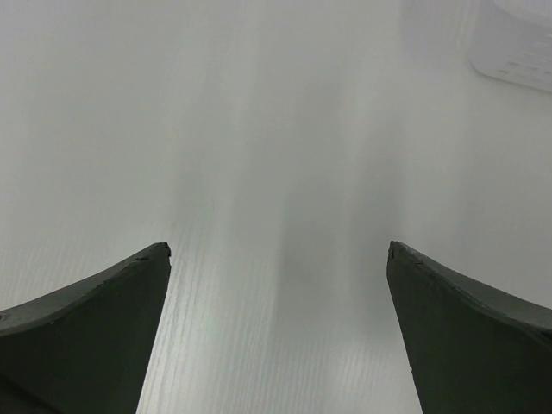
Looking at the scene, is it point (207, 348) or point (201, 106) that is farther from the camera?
point (201, 106)

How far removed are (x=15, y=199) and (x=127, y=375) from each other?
21.6cm

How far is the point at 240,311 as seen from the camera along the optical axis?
0.236 metres

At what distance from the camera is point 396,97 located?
253 millimetres

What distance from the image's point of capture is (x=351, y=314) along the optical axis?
0.754ft

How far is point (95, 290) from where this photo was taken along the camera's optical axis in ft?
0.308

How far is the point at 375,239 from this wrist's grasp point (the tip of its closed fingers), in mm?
108

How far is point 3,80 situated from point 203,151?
0.168 metres

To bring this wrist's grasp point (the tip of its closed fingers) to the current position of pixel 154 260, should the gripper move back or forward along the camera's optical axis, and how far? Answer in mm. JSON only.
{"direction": "back", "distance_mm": 19}

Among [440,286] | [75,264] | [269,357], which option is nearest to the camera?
[440,286]

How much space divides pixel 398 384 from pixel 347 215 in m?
0.106

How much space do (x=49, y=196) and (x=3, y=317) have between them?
0.213m

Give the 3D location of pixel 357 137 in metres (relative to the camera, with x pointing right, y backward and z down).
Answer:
(0.055, -0.250, -0.047)

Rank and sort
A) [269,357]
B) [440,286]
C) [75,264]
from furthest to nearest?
1. [75,264]
2. [269,357]
3. [440,286]

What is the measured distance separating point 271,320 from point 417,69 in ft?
0.642

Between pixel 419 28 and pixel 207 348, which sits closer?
pixel 207 348

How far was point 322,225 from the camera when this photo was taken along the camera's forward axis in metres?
0.241

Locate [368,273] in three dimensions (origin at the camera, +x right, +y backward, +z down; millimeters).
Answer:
(58, -233, 42)

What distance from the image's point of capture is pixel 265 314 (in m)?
0.234

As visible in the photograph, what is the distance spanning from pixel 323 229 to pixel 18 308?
18.1cm

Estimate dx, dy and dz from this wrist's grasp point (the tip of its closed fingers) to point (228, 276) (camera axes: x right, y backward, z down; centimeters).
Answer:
(-3.1, -9.1, 2.7)

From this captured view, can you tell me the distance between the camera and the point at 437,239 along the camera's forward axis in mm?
233

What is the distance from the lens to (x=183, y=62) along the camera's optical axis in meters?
0.271

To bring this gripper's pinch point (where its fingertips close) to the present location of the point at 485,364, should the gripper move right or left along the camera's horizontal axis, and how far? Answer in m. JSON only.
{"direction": "right", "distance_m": 0.044}

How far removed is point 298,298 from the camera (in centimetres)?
23.4

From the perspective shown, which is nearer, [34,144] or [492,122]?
[492,122]

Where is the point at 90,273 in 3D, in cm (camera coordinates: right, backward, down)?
(-12.4, -24.9, 4.5)
